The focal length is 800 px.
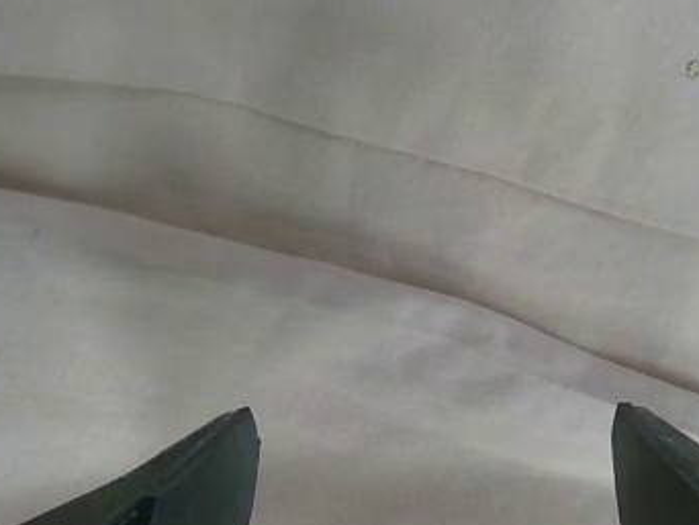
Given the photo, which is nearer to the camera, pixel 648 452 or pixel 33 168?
pixel 648 452

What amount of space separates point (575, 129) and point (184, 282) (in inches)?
3.83

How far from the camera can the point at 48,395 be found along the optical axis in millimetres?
184

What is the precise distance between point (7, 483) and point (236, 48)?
11.0 centimetres

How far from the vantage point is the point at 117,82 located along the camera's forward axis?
17.3 cm

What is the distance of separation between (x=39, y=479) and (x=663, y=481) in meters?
0.141

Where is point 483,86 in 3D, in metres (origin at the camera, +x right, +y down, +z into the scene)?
(0.031, -0.040, 0.185)

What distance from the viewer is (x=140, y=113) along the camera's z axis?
0.175m

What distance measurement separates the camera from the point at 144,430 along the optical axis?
0.189 metres

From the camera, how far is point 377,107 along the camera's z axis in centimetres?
18.2

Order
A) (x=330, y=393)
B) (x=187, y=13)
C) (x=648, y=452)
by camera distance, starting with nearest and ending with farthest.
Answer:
(x=648, y=452) → (x=187, y=13) → (x=330, y=393)

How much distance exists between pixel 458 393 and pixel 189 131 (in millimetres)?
88

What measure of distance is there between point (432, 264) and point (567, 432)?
0.058m

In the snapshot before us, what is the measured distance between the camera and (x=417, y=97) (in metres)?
0.183

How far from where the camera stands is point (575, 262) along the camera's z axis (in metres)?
0.198

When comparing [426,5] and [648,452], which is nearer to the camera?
[648,452]

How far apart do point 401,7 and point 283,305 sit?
0.233 feet

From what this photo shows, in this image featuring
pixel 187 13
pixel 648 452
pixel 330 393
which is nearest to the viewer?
pixel 648 452

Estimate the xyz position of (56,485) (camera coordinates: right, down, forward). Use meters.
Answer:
(-0.067, 0.051, 0.188)

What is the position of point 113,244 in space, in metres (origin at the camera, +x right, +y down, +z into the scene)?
(-0.050, -0.004, 0.179)

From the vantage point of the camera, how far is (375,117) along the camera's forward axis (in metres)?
0.183

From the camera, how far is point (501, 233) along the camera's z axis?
193 mm
